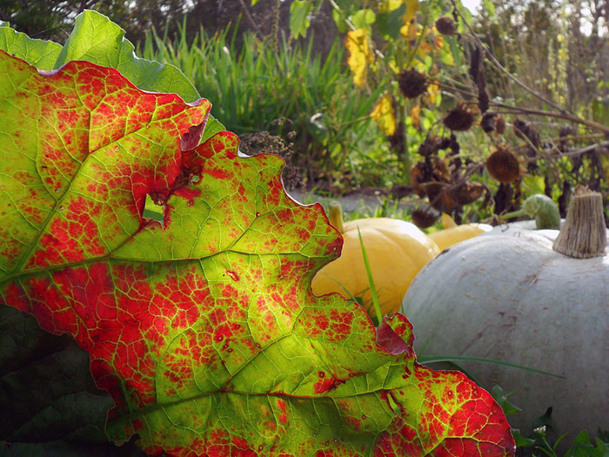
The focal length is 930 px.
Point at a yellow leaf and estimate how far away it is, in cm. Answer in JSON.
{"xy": [358, 55], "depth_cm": 240.2}
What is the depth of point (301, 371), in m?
0.777
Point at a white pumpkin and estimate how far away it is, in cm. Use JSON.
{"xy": [524, 319], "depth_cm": 117.9}
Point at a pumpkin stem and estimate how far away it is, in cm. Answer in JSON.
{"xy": [583, 226], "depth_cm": 125.3}
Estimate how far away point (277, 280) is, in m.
0.760
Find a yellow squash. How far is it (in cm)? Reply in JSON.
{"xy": [383, 258], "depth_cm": 154.0}
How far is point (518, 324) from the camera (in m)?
1.180
